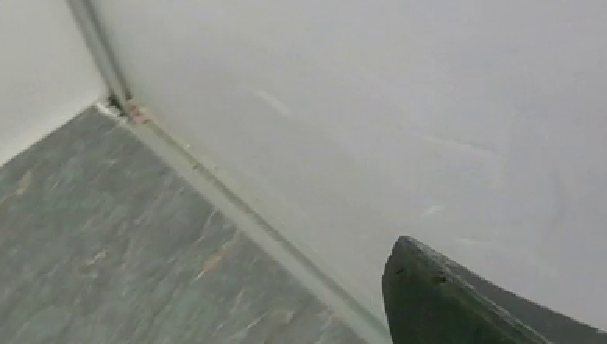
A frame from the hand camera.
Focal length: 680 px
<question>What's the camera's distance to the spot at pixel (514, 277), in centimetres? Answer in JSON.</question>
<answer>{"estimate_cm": 43.0}</answer>
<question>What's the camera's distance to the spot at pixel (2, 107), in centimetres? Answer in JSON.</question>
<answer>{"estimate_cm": 79.3}</answer>
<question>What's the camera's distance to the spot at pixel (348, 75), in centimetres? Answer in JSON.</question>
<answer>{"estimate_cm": 43.5}</answer>
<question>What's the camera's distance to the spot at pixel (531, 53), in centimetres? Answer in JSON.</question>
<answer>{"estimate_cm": 31.2}</answer>
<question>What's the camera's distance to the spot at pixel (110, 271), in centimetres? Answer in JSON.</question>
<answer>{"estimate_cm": 67.3}</answer>
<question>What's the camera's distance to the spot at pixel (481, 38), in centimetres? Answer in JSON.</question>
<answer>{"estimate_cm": 32.8}</answer>
